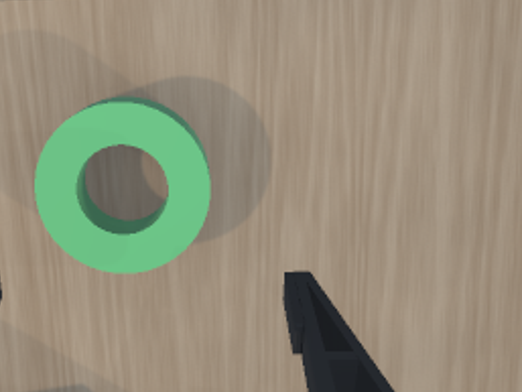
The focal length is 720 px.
Depth of pixel <210, 106> from the viewer? A rough figure will do. -> about 26cm
Give me the depth of pixel <163, 181>. A rough figure will do. -> about 26cm
From the camera, how far is pixel <299, 204>? A rough figure will do. -> about 27cm
Determine the distance from pixel <210, 106> to pixel <387, 119>. A rough figure will do. -> about 6cm
Between pixel <299, 204> and pixel <163, 181>, what's the distance? A rough figure will do. -> about 5cm
How far is pixel <159, 271> from me, looking through this camera? A rough figure will do. -> about 27cm
